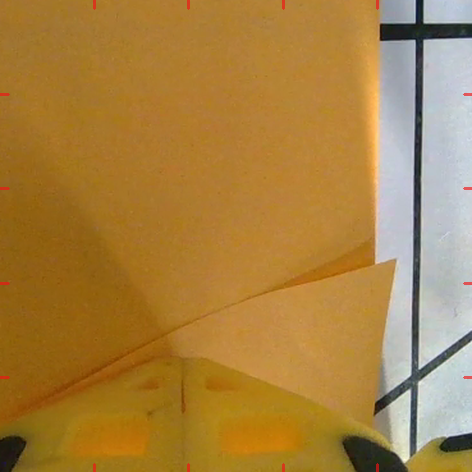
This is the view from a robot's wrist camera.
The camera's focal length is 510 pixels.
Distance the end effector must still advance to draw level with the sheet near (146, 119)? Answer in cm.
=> 1.3 centimetres
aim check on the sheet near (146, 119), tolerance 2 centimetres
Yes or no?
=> No
